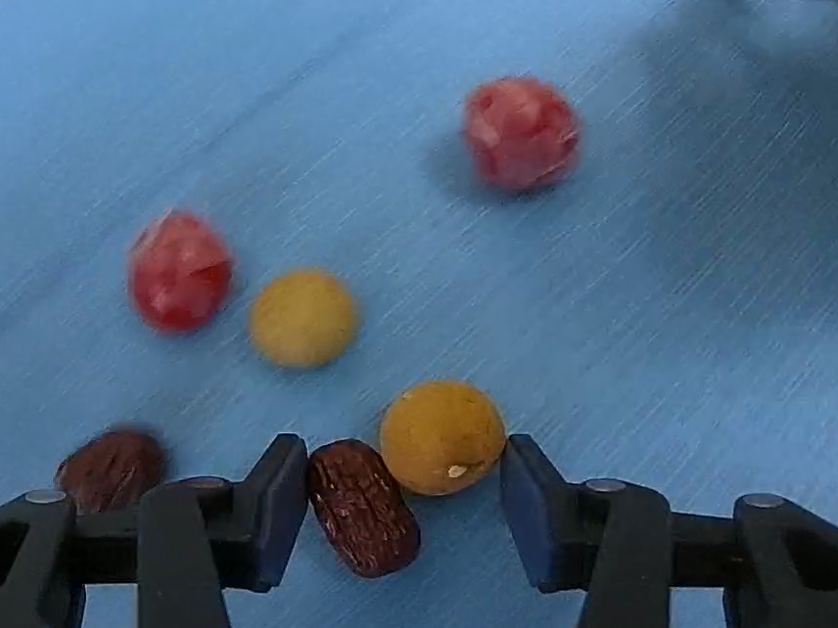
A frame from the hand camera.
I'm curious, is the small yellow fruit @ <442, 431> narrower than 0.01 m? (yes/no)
no

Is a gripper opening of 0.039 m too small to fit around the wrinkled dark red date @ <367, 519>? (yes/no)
no

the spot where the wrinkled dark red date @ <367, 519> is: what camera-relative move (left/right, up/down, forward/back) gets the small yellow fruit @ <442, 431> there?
0.015 m left, 0.018 m down, 0.003 m back

